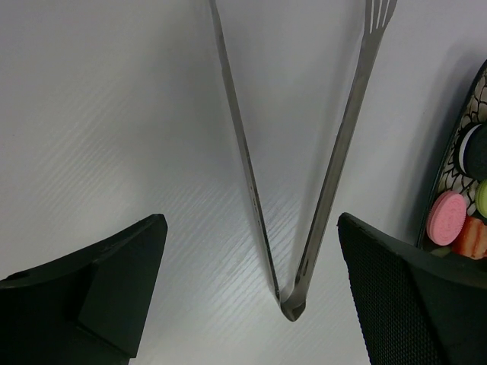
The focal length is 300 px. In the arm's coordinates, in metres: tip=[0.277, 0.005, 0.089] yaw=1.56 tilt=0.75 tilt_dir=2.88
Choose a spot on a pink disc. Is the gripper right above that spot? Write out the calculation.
Pink disc: at (449, 211)
Where the gripper would land: (228, 194)
Error right in the picture: about 0.172 m
Error up in the picture: about -0.016 m
Picture right, in the arm's axes = (cos(yaw), sin(yaw)) = (cos(1.56), sin(1.56)) = (0.011, 1.000)
Picture up, in the arm's axes = (-sin(yaw), cos(yaw)) = (-1.000, 0.011)
Move = error right * picture right + error up * picture up = 0.172 * (0.011, 1.000) + (-0.016) * (-1.000, 0.011) = (0.018, 0.172) m
Target = tip + move = (0.277, 0.005) + (0.018, 0.172) = (0.295, 0.177) m
Length of the move = sqrt(0.018^2 + 0.172^2) = 0.173 m
Lined up (within 0.02 m)? 0.173 >= 0.02, so no
